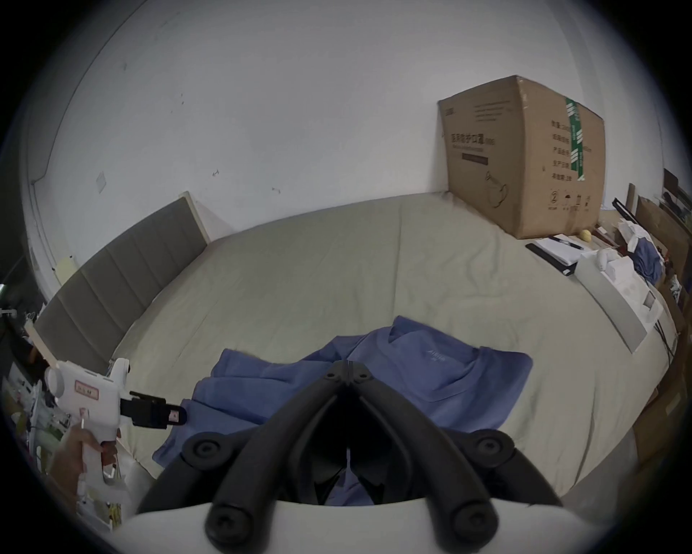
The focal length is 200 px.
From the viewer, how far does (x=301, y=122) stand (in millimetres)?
798

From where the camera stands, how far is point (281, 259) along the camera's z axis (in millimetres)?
645

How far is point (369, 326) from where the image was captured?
0.353 m

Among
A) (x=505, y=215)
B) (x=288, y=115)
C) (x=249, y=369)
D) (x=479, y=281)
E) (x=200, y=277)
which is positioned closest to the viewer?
(x=249, y=369)

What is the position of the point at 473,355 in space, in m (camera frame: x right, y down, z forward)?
(0.180, 0.110, 0.240)

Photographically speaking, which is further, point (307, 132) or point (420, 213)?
point (307, 132)

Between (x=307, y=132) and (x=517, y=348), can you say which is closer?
(x=517, y=348)

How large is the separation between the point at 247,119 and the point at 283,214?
0.570 meters

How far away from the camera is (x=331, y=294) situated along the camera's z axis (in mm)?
448

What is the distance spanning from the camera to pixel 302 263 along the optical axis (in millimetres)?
587

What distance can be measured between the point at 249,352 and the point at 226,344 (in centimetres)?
7.6

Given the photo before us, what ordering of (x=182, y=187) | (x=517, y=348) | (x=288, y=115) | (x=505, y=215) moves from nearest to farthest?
(x=517, y=348) < (x=505, y=215) < (x=288, y=115) < (x=182, y=187)

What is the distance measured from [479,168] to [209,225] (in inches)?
58.46

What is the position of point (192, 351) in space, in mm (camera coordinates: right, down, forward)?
(-362, 174, 376)

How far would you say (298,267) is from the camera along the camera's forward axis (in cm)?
57.5

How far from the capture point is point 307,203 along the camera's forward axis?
1047 millimetres

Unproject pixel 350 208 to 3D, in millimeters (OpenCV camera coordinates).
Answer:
(23, -331, 948)

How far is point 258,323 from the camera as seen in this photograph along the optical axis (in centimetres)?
41.7

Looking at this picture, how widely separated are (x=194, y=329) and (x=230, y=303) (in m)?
0.128

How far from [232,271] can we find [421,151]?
102.2 centimetres

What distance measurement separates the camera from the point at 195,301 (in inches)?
21.84

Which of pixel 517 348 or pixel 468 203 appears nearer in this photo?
pixel 517 348

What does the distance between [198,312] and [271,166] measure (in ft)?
2.637
